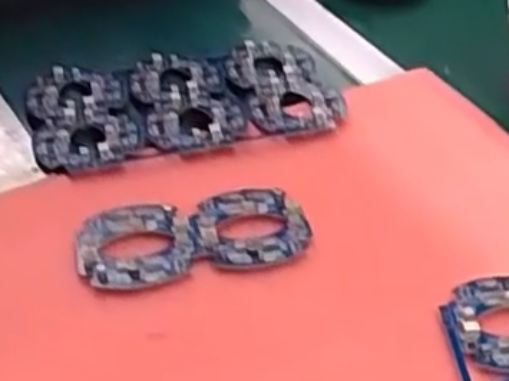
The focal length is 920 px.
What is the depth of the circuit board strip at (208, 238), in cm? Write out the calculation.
Opposite edges: (75, 257), (307, 219)
Physical span ≈ 13.5 cm
Span in pixels = √((307 - 75)² + (257 - 219)²) = 235 px
Distance = focal length · physical span / span in pixels = 920 · 13.5 / 235 = 52.9 cm
